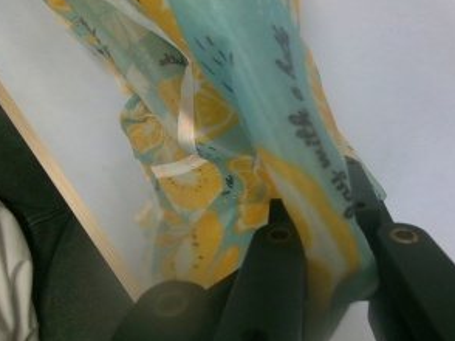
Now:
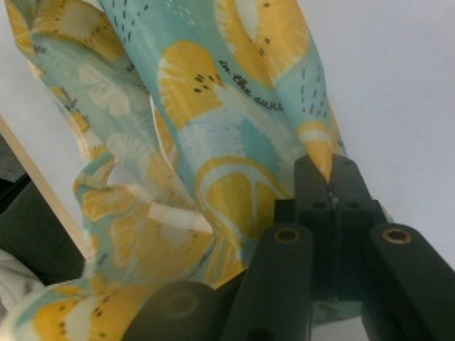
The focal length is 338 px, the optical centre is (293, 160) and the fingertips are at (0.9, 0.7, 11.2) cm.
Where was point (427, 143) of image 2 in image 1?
[424, 99]
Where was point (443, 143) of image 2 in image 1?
[440, 101]
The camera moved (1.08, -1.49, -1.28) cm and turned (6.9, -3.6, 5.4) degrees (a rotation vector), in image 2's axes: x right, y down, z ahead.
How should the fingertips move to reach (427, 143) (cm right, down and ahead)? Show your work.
In image 1: (424, 99)
Lens distortion: small
Corrected for the turn = (424, 99) rotated by (-6.9, 3.6, -5.4) degrees = (442, 126)
Shift in y = 126 − 143 = -17 px
Pixels from centre = 126 − 160 = -34 px
Depth = (focal length × move down − pixels from centre × move ahead) ÷ shift = (338 × (-1.49) − (-34) × (-1.28)) ÷ (-17) = (-503.62 − 43.52) ÷ (-17) = -547.14 ÷ (-17) = 32.2 cm
Right of the camera ≈ 12.9 cm
Down from the camera ≈ -1.7 cm
From the fingertips = (right, down, depth) − fingertips = (12.9, -1.7, 32.2) − (0.9, 0.7, 11.2) = (12.0, -2.4, 21.0) cm
If I closed now, would that point be between the fingertips? no
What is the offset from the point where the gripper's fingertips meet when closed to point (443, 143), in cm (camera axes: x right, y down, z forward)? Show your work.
In image 1: (440, 101)
Lens distortion: small
Corrected for the turn = (440, 101) rotated by (-6.9, 3.6, -5.4) degrees = (459, 126)
Shift in y = 126 − 143 = -17 px
Pixels from centre = 126 − 160 = -34 px
Depth = (focal length × move down − pixels from centre × move ahead) ÷ shift = (338 × (-1.49) − (-34) × (-1.28)) ÷ (-17) = (-503.62 − 43.52) ÷ (-17) = -547.14 ÷ (-17) = 32.2 cm
Right of the camera = (x − centre x) × depth ÷ focal length = (443 − 293) × 32.2 ÷ 338 = 14.3 cm
Down from the camera = (y − centre y) × depth ÷ focal length = (143 − 160) × 32.2 ÷ 338 = -1.6 cm
From the fingertips = (right, down, depth) − fingertips = (14.3, -1.6, 32.2) − (0.9, 0.7, 11.2) = (13.4, -2.3, 21.0) cm
If I closed now, would that point be between the fingertips? no
